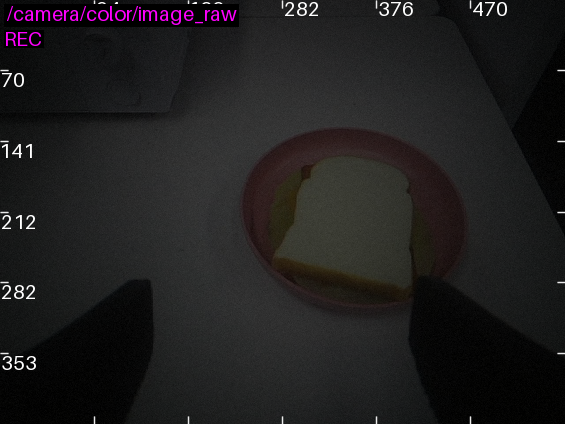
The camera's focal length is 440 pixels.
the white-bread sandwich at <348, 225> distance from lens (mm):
375
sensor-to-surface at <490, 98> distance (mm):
567
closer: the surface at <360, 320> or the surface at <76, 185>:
surface at <360, 320>
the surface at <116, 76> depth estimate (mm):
478
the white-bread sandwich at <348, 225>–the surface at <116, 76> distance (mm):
298
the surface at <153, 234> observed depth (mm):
431
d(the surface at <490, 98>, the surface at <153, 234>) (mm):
444
